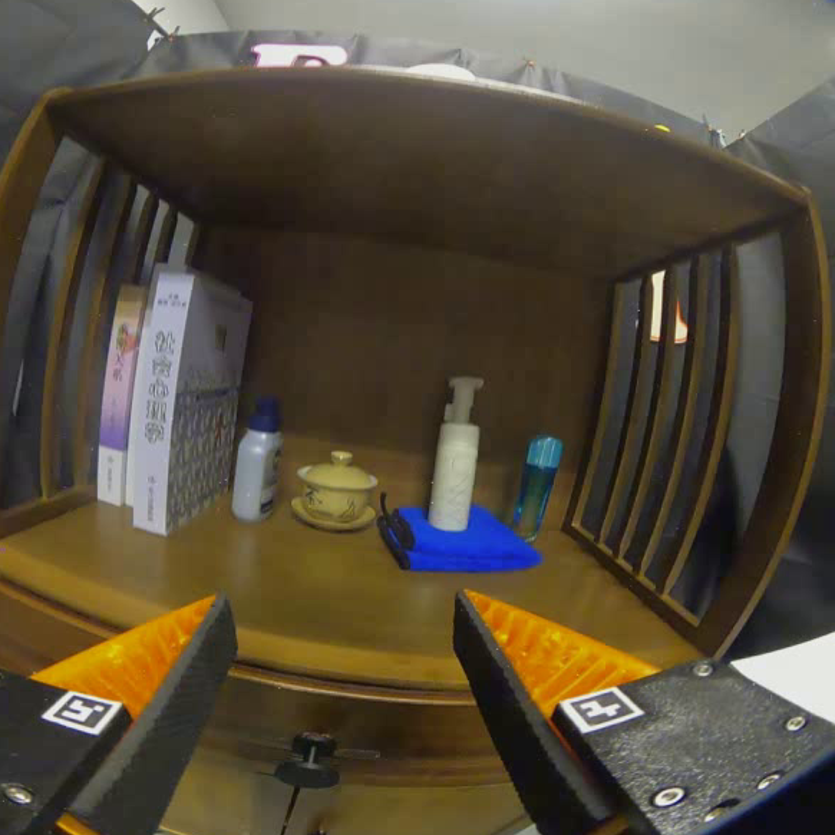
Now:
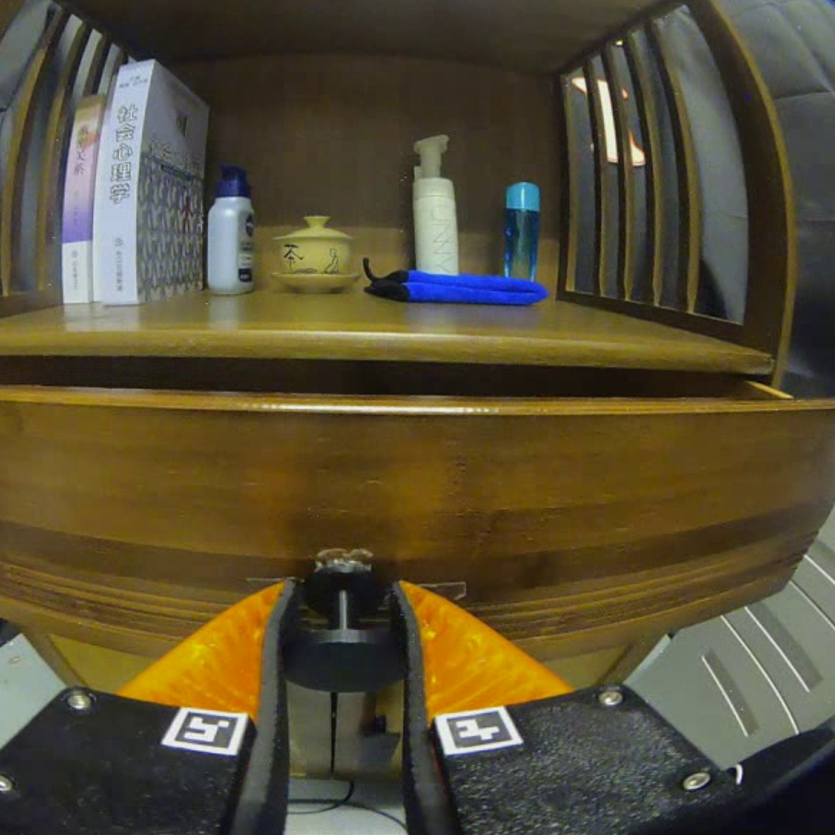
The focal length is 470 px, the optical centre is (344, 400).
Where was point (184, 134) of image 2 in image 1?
[222, 348]
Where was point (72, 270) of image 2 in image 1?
[107, 474]
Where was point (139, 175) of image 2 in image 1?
[174, 416]
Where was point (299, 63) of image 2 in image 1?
[352, 253]
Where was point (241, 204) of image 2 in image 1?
[271, 440]
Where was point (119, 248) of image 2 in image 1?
[151, 485]
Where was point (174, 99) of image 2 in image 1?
[214, 313]
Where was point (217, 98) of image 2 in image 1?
[262, 286]
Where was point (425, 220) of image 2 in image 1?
[445, 468]
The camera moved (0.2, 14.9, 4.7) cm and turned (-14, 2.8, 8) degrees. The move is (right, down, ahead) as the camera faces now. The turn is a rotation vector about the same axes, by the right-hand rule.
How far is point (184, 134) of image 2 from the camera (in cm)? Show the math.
In image 1: (222, 348)
Lens distortion: too large to triangulate
Estimated depth ≈ 36.3 cm
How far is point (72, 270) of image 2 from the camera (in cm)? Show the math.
In image 1: (107, 474)
Lens distortion: too large to triangulate
Estimated depth ≈ 35.7 cm
